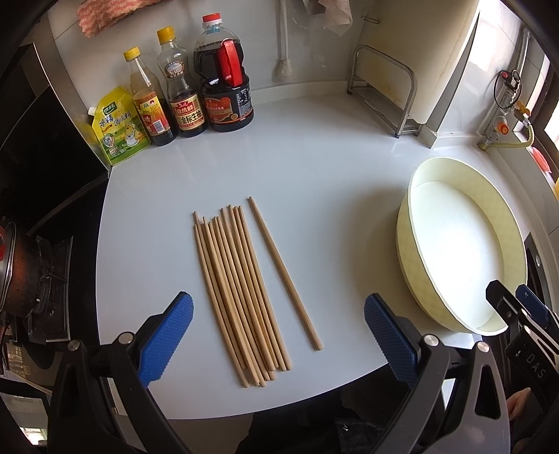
Q1. what's the real distance point (x=141, y=338) to point (x=137, y=125)
A1. ~505 mm.

Q2. How far is point (x=137, y=125) from me, looking through this camera?
A2. ~371 mm.

Q3. Which object has the greater depth, point (x=141, y=338) or point (x=283, y=271)?
A3. Point (x=283, y=271).

Q4. What's the as-the-crow-flies distance from point (x=283, y=271) to point (x=426, y=238)?
A4. ~218 mm.

